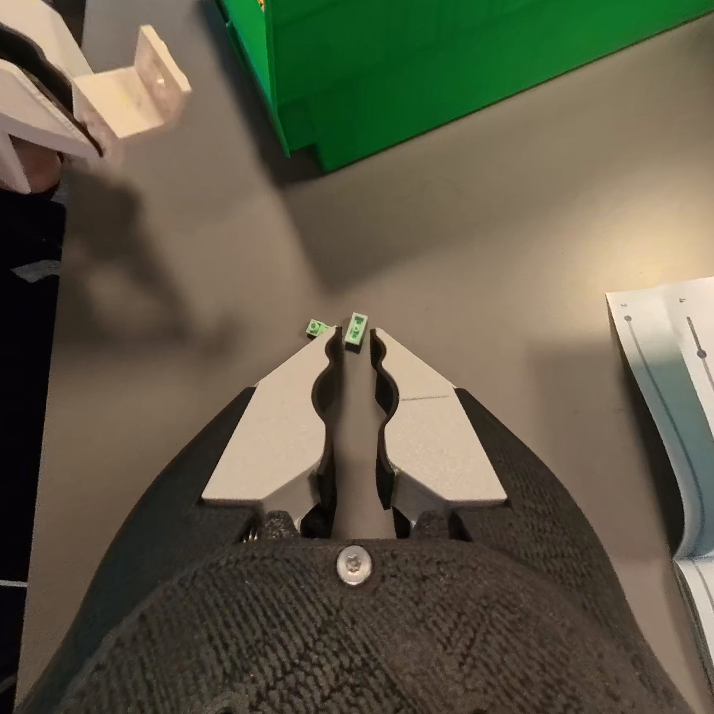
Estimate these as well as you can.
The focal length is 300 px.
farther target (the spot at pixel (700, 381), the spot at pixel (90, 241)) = spot at pixel (90, 241)
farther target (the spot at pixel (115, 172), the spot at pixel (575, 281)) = spot at pixel (115, 172)
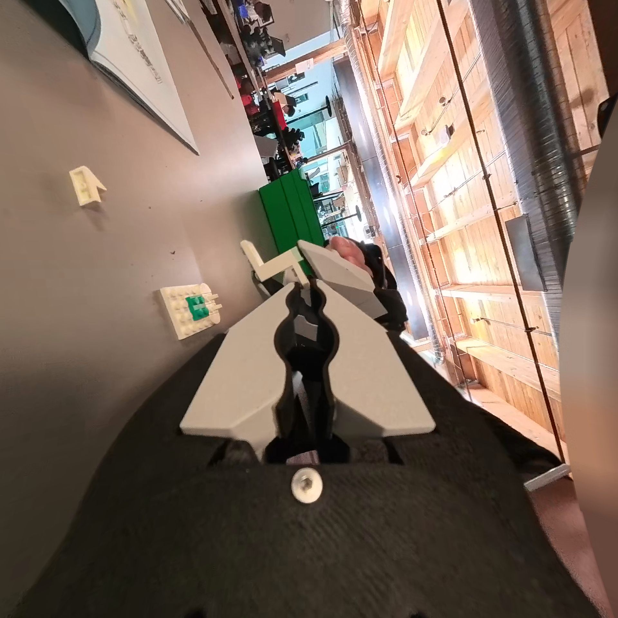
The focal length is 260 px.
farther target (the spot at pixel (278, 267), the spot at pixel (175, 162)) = spot at pixel (175, 162)
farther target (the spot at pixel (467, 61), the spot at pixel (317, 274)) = spot at pixel (467, 61)
